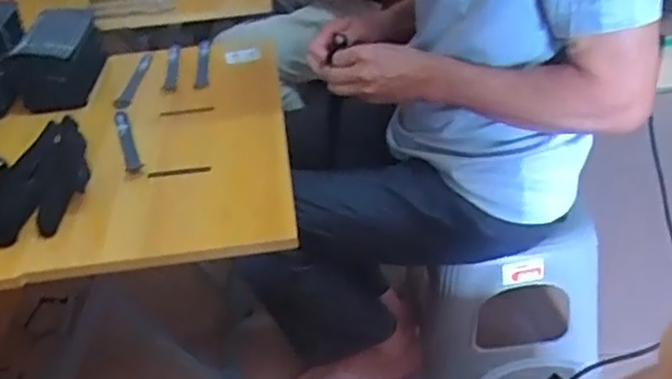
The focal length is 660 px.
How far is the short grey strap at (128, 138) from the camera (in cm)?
91.2
